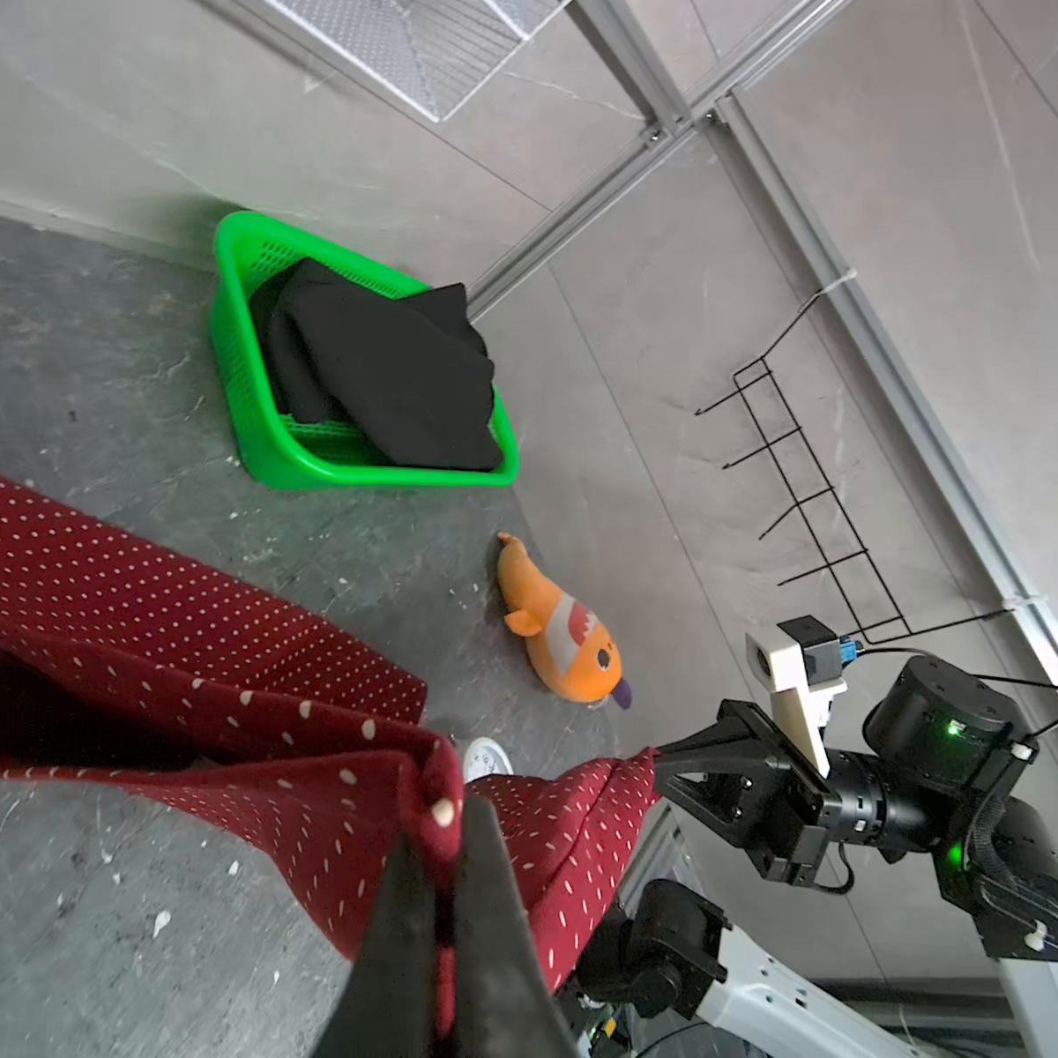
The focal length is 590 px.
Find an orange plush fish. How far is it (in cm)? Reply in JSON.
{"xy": [574, 651], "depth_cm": 69.3}
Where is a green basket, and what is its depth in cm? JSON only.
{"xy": [292, 453], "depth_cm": 48.0}
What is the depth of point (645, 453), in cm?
84.4
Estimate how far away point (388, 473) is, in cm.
55.9
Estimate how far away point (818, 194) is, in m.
0.693
